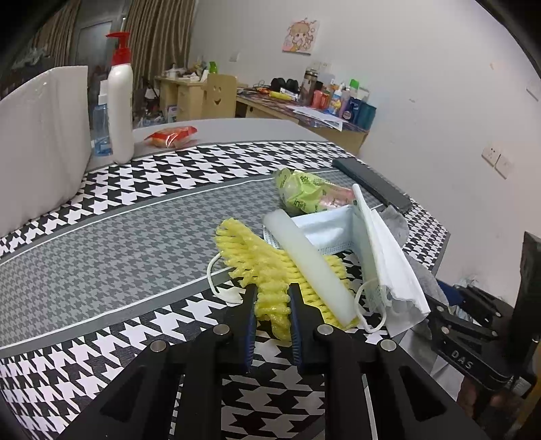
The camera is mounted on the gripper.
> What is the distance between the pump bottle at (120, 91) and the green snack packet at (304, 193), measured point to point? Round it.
0.26 m
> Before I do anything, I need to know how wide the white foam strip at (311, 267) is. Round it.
0.02 m
